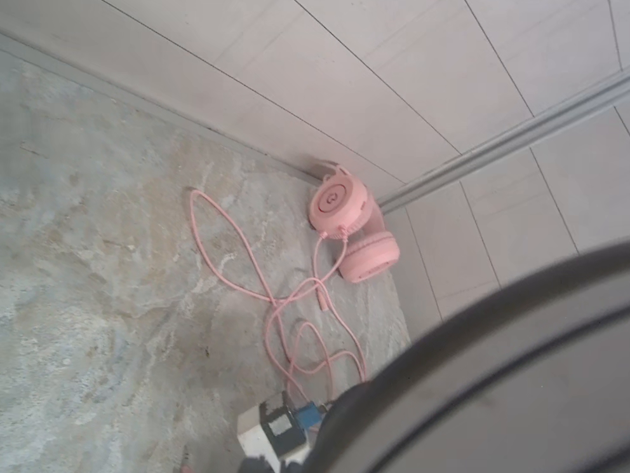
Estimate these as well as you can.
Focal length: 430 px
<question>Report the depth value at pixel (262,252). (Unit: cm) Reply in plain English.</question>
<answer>In this image, the depth of pixel (262,252) is roughly 57.4 cm.</answer>
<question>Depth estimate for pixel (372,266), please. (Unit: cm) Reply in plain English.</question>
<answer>The camera is separated from pixel (372,266) by 67.3 cm.</answer>
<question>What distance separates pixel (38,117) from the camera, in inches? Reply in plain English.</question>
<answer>Seen from the camera, pixel (38,117) lies at a depth of 14.7 in.</answer>
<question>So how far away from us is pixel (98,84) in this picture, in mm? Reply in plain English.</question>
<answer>Relative to the camera, pixel (98,84) sits at a depth of 446 mm.</answer>
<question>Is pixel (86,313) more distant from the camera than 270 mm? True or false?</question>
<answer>true</answer>
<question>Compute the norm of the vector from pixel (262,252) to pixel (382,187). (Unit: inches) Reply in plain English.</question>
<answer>A string stretched from pixel (262,252) to pixel (382,187) would measure 17.5 in.</answer>
